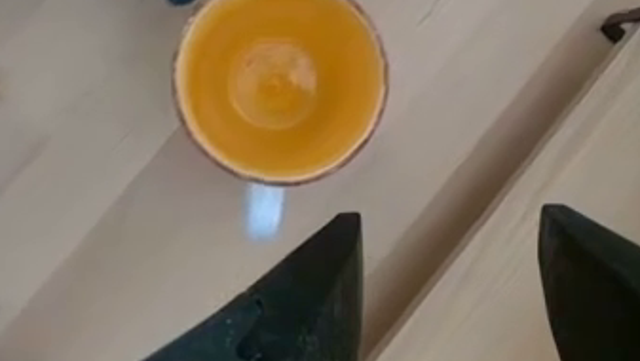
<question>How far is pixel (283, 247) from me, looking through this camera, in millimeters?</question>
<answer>Around 360 mm.</answer>
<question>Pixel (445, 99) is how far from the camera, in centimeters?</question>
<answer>Maybe 36.1 cm.</answer>
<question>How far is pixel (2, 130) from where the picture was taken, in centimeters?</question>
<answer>Around 33.6 cm.</answer>
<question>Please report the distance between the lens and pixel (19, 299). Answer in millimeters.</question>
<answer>Roughly 347 mm.</answer>
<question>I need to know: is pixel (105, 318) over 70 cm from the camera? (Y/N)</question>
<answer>N</answer>
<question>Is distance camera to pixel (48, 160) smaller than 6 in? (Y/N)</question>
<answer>N</answer>
